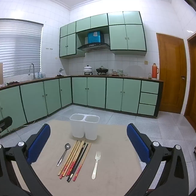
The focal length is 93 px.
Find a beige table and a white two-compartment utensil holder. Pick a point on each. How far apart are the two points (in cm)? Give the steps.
Beige table: pixel (112, 151), depth ≈ 38.4 cm
White two-compartment utensil holder: pixel (84, 126), depth ≈ 46.1 cm
Difference in the image plane ≈ 17.4 cm
Depth difference = 46.1 - 38.4 = 7.7 cm
Total distance = sqrt(difference in the image plane^2 + depth difference^2) = sqrt(17.4^2 + 7.7^2) = 19.0 cm
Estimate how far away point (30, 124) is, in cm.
143.6
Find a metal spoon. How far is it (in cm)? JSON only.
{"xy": [64, 153], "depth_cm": 37.1}
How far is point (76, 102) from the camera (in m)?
2.46
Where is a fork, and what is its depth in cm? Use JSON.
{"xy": [96, 164], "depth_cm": 31.3}
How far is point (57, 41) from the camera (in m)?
2.28
